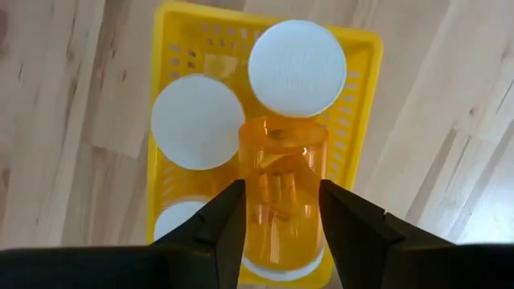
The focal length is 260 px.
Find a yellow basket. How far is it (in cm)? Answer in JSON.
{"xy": [206, 36], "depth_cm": 14.4}
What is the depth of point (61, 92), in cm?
18.3
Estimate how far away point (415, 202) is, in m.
0.22
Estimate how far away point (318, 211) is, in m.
0.11
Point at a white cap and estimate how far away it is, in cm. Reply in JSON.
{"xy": [297, 63], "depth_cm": 11.9}
